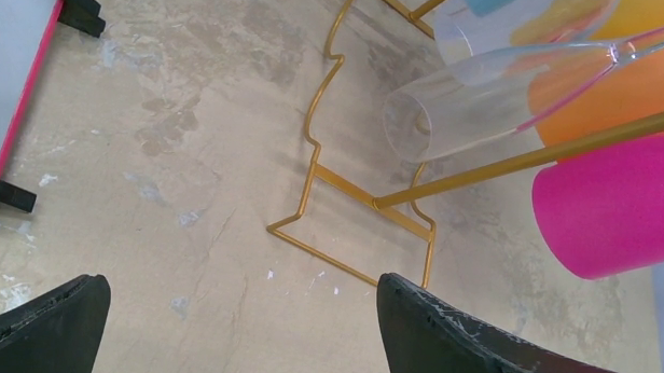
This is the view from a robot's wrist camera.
With pixel columns counted from the left edge, is the centre column minus the pink cup seen at (624, 201)'s column negative or positive?
Negative
Turn this photo upside down. Is the gripper then to the left or right of the pink cup seen at (624, 201)?
Right
